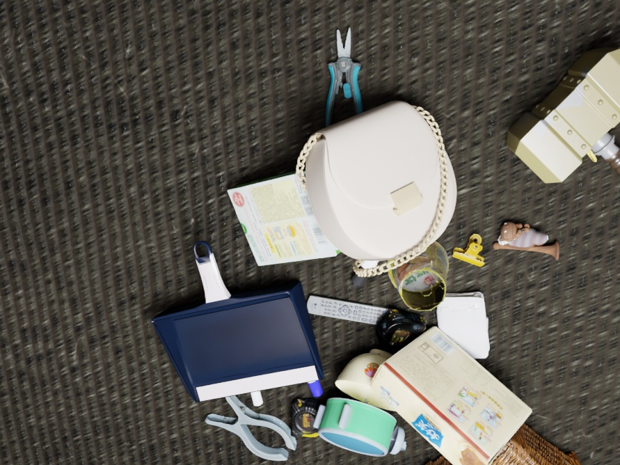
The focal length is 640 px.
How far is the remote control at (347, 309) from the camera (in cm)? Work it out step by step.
Edges: (306, 303), (381, 316)
True size across the line of sight ≈ 12.5 cm
Size in the image = sqrt((381 - 306)^2 + (316 - 303)^2) = 76 px
Distance = focal length * true size / size in the image = 640 * 12.5 / 76 = 105.3 cm
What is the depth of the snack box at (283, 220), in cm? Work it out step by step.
Edges: (267, 179), (301, 261)
True size across the line of sight ≈ 13.3 cm
Size in the image = sqrt((301 - 267)^2 + (261 - 179)^2) = 89 px
Distance = focal length * true size / size in the image = 640 * 13.3 / 89 = 95.6 cm
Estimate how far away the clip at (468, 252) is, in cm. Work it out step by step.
Edges: (476, 233), (477, 266)
True size across the line of sight ≈ 5.3 cm
Size in the image = sqrt((477 - 476)^2 + (266 - 233)^2) = 33 px
Distance = focal length * true size / size in the image = 640 * 5.3 / 33 = 102.8 cm
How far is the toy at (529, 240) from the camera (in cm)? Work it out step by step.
Edges: (493, 243), (559, 254)
True size across the line of sight ≈ 10.5 cm
Size in the image = sqrt((559 - 493)^2 + (254 - 243)^2) = 67 px
Distance = focal length * true size / size in the image = 640 * 10.5 / 67 = 100.3 cm
